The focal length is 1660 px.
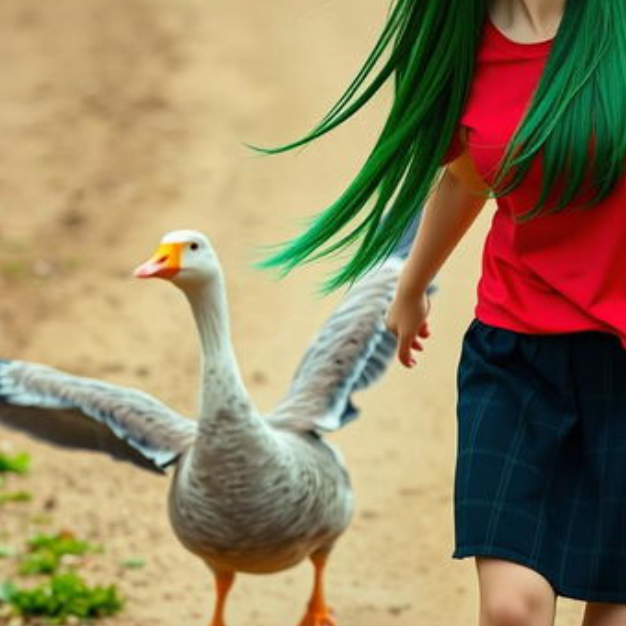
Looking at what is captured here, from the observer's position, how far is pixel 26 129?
33.7 ft

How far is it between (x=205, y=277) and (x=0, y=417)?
1.07m

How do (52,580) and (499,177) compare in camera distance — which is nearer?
(499,177)

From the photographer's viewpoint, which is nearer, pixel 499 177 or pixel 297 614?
pixel 499 177

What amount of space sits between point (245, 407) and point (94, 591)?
1.12 metres

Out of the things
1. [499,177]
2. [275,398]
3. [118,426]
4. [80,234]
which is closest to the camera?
[499,177]

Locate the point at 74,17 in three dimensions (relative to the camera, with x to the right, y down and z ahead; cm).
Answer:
(-170, -210, 1190)

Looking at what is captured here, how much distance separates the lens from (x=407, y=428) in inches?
269

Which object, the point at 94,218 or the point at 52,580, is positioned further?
the point at 94,218

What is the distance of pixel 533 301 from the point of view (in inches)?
135

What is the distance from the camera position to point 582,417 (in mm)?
3434

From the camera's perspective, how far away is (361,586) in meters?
5.87

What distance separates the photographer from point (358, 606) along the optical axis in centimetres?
572

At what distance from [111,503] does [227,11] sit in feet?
20.0

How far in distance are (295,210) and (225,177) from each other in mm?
663

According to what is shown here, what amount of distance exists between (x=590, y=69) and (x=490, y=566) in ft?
3.35

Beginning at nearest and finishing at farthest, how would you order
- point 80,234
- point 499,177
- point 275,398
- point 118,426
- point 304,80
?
point 499,177
point 118,426
point 275,398
point 80,234
point 304,80

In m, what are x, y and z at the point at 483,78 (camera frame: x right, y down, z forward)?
(0.36, -0.50, 3.49)

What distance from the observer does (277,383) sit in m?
7.14

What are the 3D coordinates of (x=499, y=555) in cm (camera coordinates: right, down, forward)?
(38, 49, 334)

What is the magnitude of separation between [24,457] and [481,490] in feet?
11.8

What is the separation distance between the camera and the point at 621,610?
343 cm

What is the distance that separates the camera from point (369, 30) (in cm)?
1136
